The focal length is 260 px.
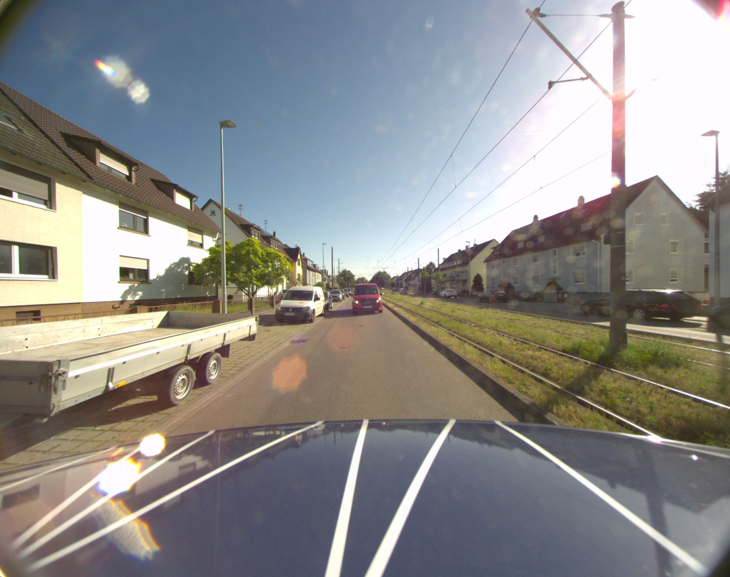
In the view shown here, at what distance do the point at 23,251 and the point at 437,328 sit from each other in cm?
1599

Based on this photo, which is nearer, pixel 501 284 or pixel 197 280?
pixel 197 280

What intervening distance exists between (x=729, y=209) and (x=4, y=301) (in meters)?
35.8

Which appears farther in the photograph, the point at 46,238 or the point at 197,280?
the point at 197,280

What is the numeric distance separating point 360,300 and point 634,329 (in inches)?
486

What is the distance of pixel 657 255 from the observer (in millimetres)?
24415

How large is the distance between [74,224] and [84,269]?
6.37 feet

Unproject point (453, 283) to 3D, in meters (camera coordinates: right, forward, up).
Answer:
(19.75, 57.93, 1.68)

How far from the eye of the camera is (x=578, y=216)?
30.7 metres

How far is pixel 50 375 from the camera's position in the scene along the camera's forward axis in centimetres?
310

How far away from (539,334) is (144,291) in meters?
19.1

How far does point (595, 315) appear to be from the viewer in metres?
15.1

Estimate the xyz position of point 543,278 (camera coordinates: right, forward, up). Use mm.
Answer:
(22231, 32276, 1666)

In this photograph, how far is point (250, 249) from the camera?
17317mm

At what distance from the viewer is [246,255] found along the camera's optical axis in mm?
17257

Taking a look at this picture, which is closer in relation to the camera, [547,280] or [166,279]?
[166,279]

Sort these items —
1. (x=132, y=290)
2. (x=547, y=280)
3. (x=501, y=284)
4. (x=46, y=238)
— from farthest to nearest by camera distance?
(x=501, y=284) → (x=547, y=280) → (x=132, y=290) → (x=46, y=238)

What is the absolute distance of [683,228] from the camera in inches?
962

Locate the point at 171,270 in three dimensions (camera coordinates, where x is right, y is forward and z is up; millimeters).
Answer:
(-12397, 16308, 1317)

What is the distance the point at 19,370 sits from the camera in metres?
3.16

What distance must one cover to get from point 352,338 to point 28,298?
11880 mm

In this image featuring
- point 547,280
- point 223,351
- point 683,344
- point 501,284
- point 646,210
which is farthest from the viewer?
point 501,284

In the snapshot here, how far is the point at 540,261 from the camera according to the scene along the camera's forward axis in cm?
3335
